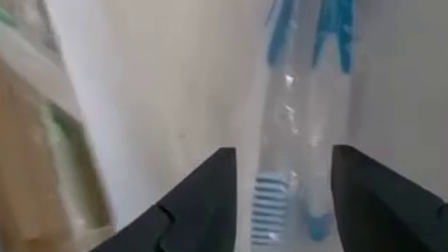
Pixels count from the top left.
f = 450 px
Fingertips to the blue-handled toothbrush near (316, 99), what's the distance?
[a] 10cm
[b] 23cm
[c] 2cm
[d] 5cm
[d] 5cm

